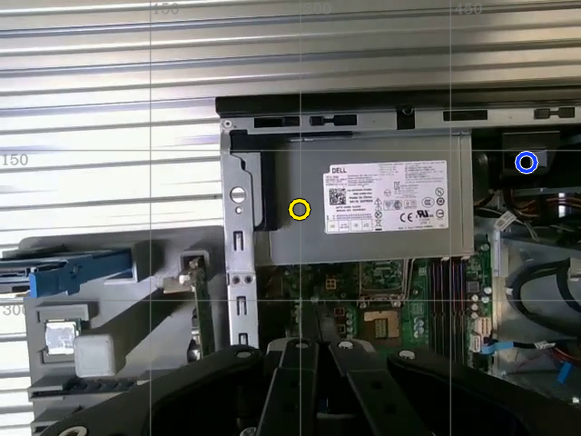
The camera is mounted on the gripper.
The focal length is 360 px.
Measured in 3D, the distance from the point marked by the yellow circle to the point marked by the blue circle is 15.0 cm.
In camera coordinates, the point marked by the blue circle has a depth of 22.9 cm.
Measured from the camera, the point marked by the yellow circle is 22.3 cm away.
